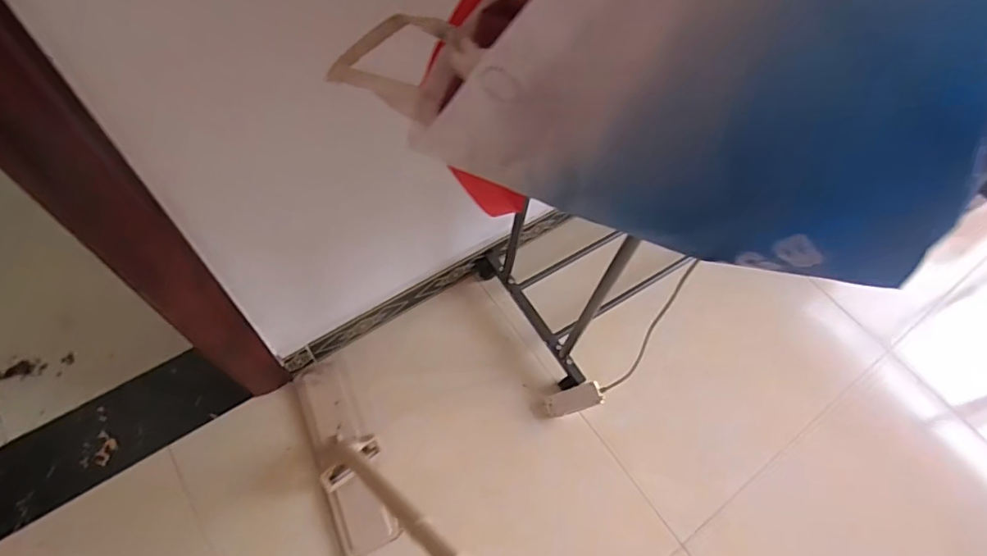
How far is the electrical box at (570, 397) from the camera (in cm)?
124.2
